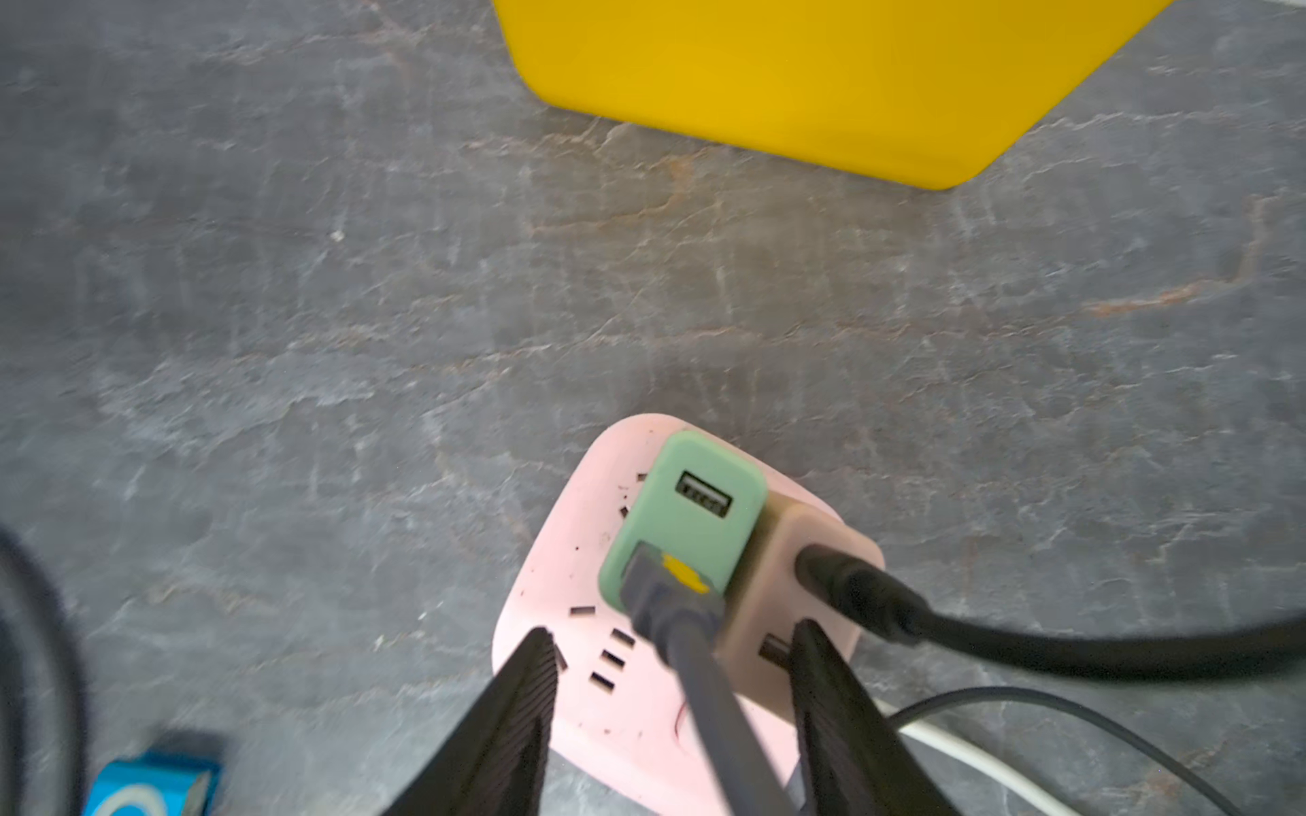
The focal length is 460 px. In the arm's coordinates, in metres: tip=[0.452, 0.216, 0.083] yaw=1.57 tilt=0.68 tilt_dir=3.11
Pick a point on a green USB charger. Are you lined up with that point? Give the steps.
Green USB charger: pixel (700, 500)
Spot straight below the gripper: (665, 658)
Offset right in the picture ≈ 0.008 m
Offset up in the picture ≈ 0.030 m
Picture right, in the arm's axes = (cos(yaw), sin(yaw)) = (cos(1.57), sin(1.57)) = (0.001, 1.000)
Picture up, in the arm's axes = (-sin(yaw), cos(yaw)) = (-1.000, 0.001)
Move = offset right · picture right + offset up · picture up = 0.008 · (0.001, 1.000) + 0.030 · (-1.000, 0.001) = (-0.030, 0.008) m
Target = tip + move = (0.452, 0.216) + (-0.030, 0.008) = (0.422, 0.224) m
Length of the move = √((-0.030)² + 0.008²) = 0.031 m
Lined up (within 0.02 m)? 0.031 ≥ 0.02, so no
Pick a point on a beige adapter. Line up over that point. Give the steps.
Beige adapter: pixel (768, 602)
Spot straight below the gripper: (665, 658)
Offset right in the picture ≈ 0.020 m
Offset up in the picture ≈ 0.012 m
Picture right, in the arm's axes = (cos(yaw), sin(yaw)) = (cos(1.57), sin(1.57)) = (0.001, 1.000)
Picture up, in the arm's axes = (-sin(yaw), cos(yaw)) = (-1.000, 0.001)
Move = offset right · picture right + offset up · picture up = 0.020 · (0.001, 1.000) + 0.012 · (-1.000, 0.001) = (-0.012, 0.020) m
Target = tip + move = (0.452, 0.216) + (-0.012, 0.020) = (0.440, 0.236) m
Length of the move = √((-0.012)² + 0.020²) = 0.023 m
Lined up before the move (within 0.02 m)? 0.023 ≥ 0.02, so no
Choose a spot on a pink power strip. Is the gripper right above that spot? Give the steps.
Pink power strip: pixel (623, 726)
Spot straight below the gripper: (665, 658)
Offset right in the picture ≈ -0.010 m
Offset up in the picture ≈ -0.027 m
Picture right, in the arm's axes = (cos(yaw), sin(yaw)) = (cos(1.57), sin(1.57)) = (0.001, 1.000)
Picture up, in the arm's axes = (-sin(yaw), cos(yaw)) = (-1.000, 0.001)
Move = offset right · picture right + offset up · picture up = -0.010 · (0.001, 1.000) + (-0.027) · (-1.000, 0.001) = (0.027, -0.010) m
Target = tip + move = (0.452, 0.216) + (0.027, -0.010) = (0.479, 0.206) m
Length of the move = √(0.027² + (-0.010)²) = 0.029 m
Lined up (within 0.02 m)? 0.029 ≥ 0.02, so no
